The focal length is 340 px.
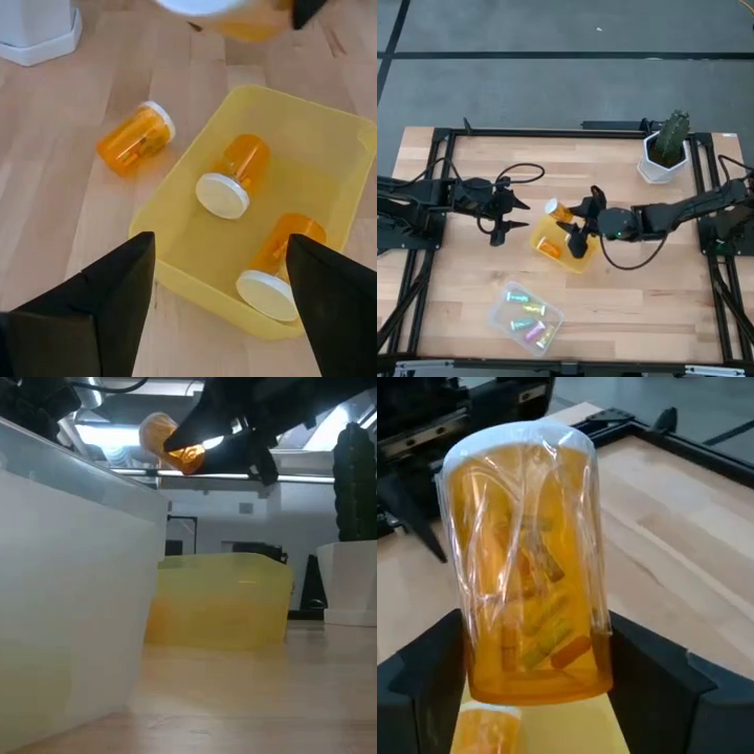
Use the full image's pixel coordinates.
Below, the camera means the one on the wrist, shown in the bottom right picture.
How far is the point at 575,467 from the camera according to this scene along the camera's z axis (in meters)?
0.092

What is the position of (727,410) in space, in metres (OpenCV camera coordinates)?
(1.071, -1.044, 2.485)

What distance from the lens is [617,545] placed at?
0.409m

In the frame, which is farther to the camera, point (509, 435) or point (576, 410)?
point (576, 410)

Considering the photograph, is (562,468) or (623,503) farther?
(623,503)

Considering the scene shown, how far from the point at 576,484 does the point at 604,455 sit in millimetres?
505

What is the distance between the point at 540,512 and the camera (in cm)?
8.7

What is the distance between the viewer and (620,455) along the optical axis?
22.12 inches

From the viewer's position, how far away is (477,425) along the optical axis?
0.686 feet

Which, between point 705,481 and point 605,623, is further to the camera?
point 705,481

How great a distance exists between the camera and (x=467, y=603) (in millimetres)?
87

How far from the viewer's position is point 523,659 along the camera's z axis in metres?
0.083

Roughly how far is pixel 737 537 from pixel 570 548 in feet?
1.200

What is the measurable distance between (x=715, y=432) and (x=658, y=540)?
7.231ft

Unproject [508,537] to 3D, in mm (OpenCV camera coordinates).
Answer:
(-15, -7, 85)

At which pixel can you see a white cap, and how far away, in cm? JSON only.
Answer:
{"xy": [512, 437], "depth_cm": 8.8}

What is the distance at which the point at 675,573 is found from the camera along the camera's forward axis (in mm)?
372
